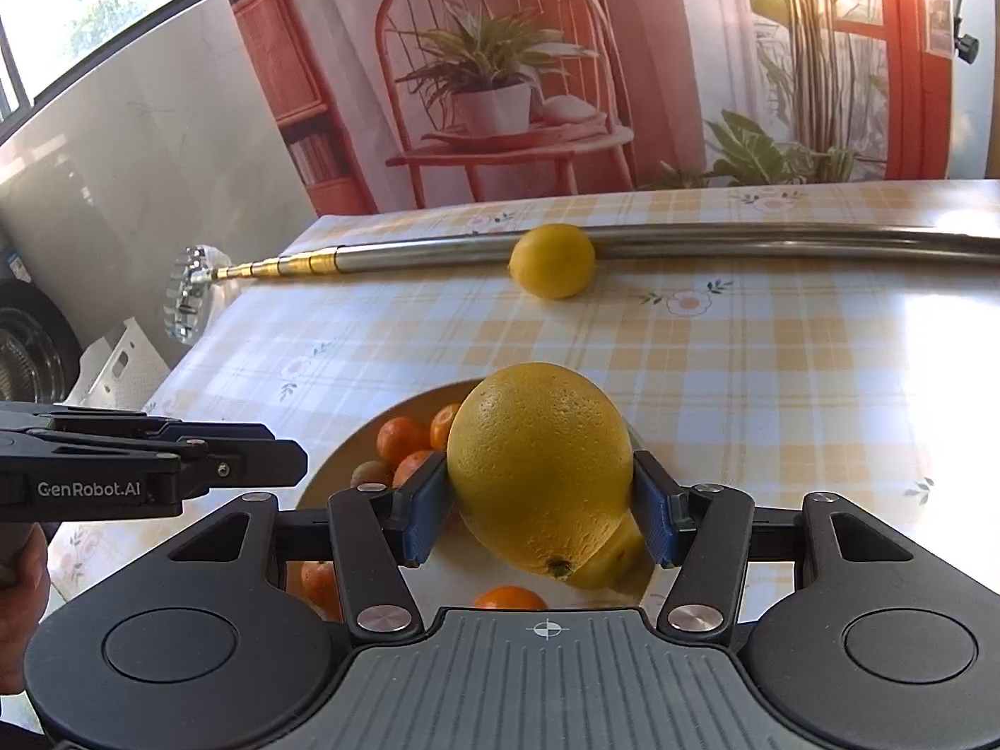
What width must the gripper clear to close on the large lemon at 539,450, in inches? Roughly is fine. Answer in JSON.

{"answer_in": 2}

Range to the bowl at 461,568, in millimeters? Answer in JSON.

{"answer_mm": 245}

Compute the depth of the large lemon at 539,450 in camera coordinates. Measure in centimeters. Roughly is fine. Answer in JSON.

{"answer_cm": 12}

